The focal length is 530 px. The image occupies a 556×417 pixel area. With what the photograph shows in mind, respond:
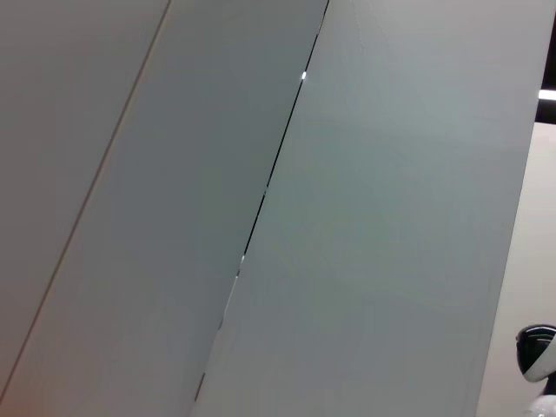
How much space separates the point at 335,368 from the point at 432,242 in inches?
9.41

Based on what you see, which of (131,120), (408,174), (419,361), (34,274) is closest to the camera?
(34,274)

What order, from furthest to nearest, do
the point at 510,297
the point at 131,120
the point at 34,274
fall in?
1. the point at 510,297
2. the point at 131,120
3. the point at 34,274

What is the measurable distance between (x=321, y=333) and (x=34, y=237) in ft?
1.547

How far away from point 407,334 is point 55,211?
1.705ft

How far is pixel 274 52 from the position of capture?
2.801ft

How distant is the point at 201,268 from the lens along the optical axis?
2.513 ft

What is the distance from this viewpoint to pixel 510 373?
2283mm

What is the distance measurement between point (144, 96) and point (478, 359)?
55.9 cm

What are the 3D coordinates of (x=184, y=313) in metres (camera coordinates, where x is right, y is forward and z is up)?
(-0.123, 0.745, -0.144)

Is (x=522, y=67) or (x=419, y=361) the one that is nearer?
(x=419, y=361)

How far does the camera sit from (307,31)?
959 millimetres

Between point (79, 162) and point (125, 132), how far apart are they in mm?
71

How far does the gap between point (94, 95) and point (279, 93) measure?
17.49 inches

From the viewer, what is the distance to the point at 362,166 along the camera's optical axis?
0.885 metres

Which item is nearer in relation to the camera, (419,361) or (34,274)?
(34,274)

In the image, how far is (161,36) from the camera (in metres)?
0.584

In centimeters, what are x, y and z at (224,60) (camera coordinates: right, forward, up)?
(-6.4, 71.6, 20.3)

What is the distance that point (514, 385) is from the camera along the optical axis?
2.262 meters

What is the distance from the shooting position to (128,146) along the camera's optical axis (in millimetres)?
564

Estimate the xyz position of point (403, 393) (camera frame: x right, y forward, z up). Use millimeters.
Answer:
(184, 747, -257)

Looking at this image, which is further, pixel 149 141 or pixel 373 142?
pixel 373 142

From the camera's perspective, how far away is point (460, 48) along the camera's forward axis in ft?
2.981
